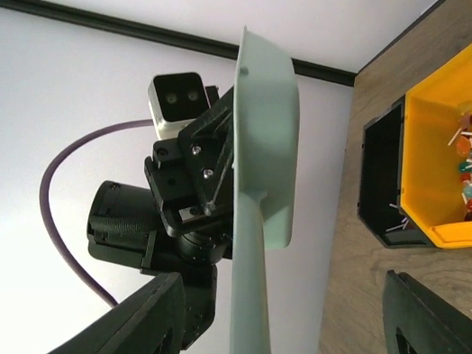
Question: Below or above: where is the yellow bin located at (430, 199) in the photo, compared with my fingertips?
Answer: above

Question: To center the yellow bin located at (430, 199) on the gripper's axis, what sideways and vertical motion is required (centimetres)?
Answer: 16.3 cm right, then 12.6 cm down

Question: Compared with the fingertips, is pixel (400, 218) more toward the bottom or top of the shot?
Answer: top

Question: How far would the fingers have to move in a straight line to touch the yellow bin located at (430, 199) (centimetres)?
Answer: 33.5 cm

